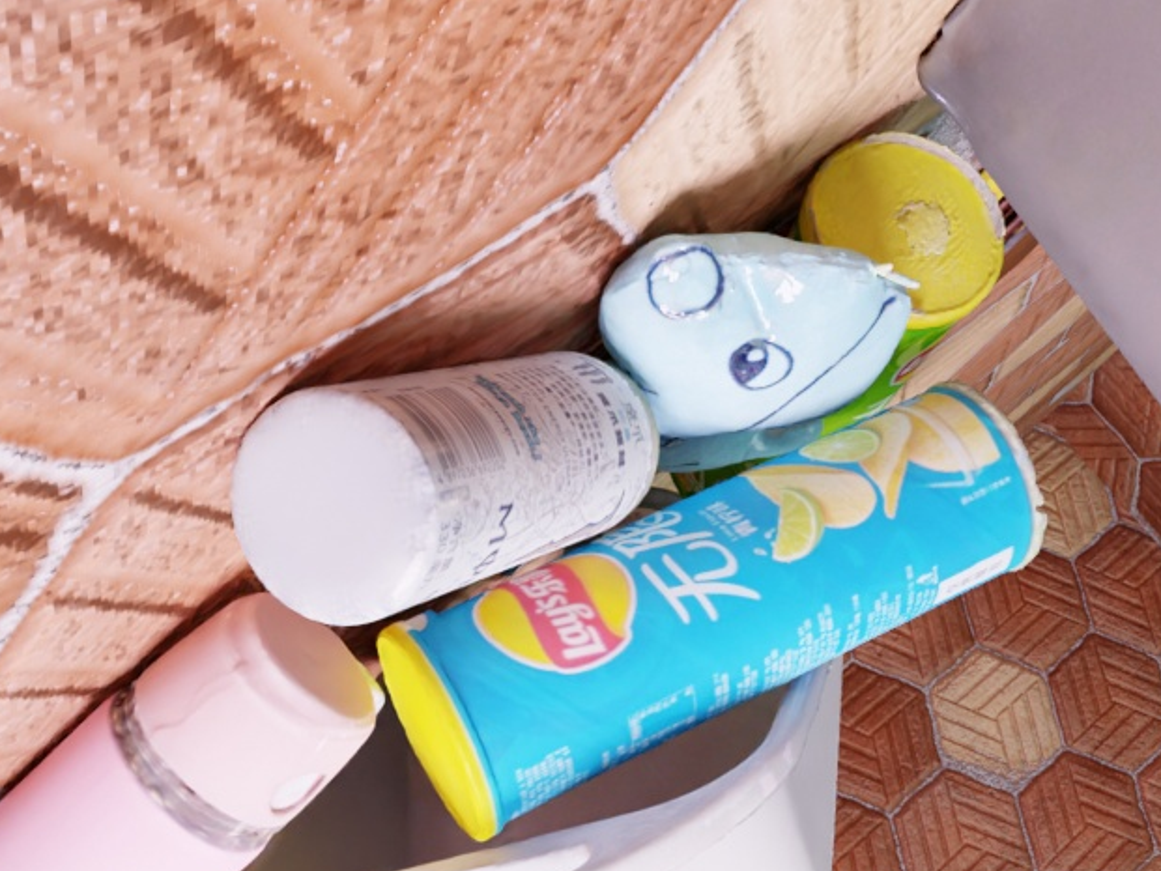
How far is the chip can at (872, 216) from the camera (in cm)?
67.4
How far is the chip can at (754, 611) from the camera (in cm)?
55.2
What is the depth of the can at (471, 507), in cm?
47.0
